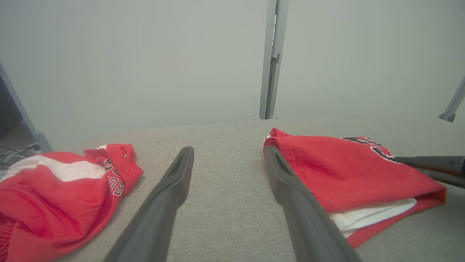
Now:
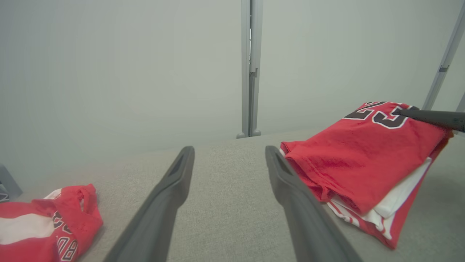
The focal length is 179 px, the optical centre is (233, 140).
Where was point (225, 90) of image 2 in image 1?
[246, 75]
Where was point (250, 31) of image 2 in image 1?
[275, 17]
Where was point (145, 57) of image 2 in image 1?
[173, 38]
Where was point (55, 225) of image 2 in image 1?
[106, 169]
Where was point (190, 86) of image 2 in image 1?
[213, 69]
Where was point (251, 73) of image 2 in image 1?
[273, 59]
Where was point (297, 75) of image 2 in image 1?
[318, 63]
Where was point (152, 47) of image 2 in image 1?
[181, 29]
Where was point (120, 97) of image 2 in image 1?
[148, 76]
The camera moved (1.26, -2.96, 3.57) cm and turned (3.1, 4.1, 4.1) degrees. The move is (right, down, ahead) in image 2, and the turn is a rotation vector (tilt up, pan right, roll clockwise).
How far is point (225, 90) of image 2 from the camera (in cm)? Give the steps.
In image 1: (246, 75)
Lens distortion: small
With the camera's turn undone = (246, 75) rotated by (-3.1, -4.1, -4.1) degrees = (229, 86)
Disparity in x = 229 − 225 = 4 px, too small to triangulate
Estimated depth ≈ 67.4 cm
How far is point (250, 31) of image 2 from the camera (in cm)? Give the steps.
In image 1: (275, 17)
Lens distortion: small
With the camera's turn undone = (275, 17) rotated by (-3.1, -4.1, -4.1) degrees = (252, 30)
Disparity in x = 252 − 250 = 2 px, too small to triangulate
Estimated depth ≈ 61.3 cm
